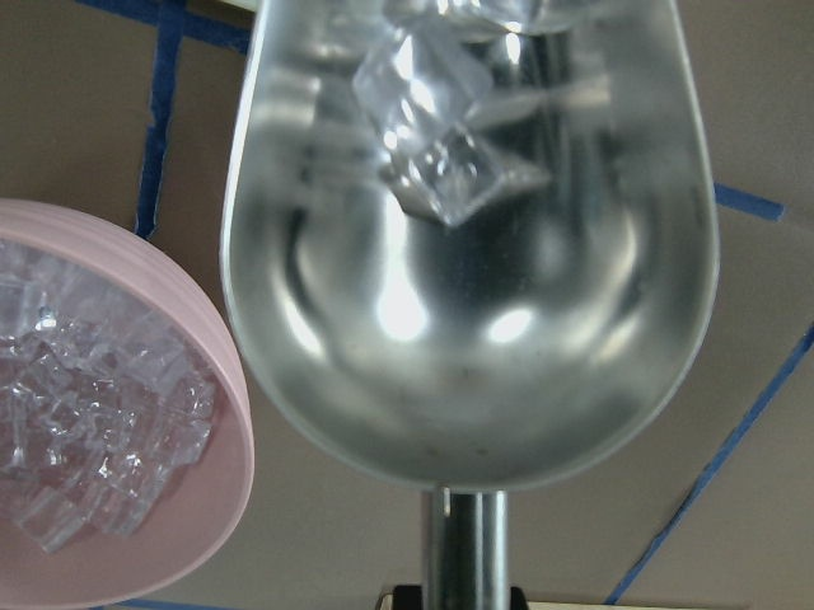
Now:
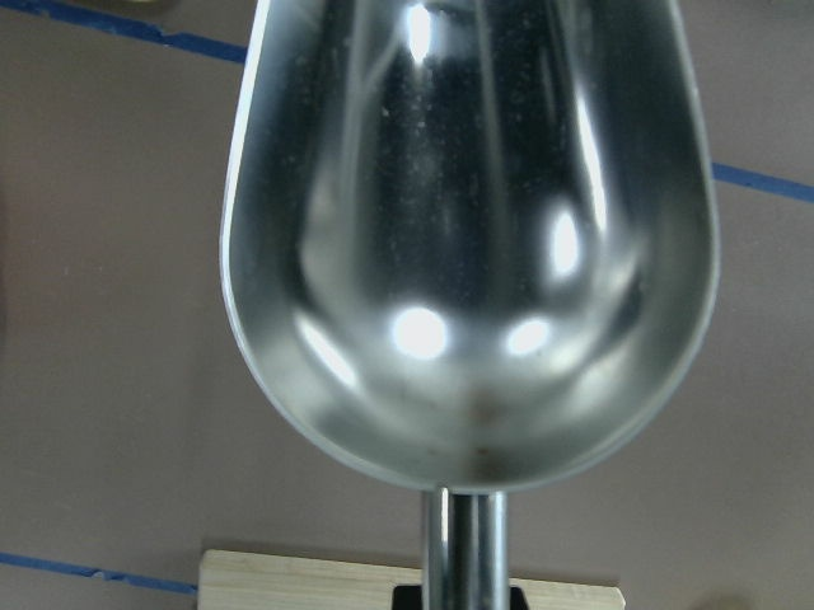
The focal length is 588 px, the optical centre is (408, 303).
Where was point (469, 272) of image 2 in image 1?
moved
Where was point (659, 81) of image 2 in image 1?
moved
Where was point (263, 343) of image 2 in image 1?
moved
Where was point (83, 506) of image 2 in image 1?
[269, 564]
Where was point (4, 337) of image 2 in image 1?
hidden
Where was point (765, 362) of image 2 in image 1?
out of view
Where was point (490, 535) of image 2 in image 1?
on the gripper
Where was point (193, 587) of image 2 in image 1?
out of view
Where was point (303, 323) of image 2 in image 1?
moved
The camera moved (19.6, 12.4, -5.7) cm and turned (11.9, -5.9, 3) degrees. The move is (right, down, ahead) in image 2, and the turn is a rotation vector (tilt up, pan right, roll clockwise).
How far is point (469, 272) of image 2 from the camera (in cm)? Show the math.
Same point in image 1: it moved, so can't triangulate
Depth by eye ≈ 12.3 cm
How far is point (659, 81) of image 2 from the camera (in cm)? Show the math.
Same point in image 1: it moved, so can't triangulate
Depth by eye ≈ 13.8 cm
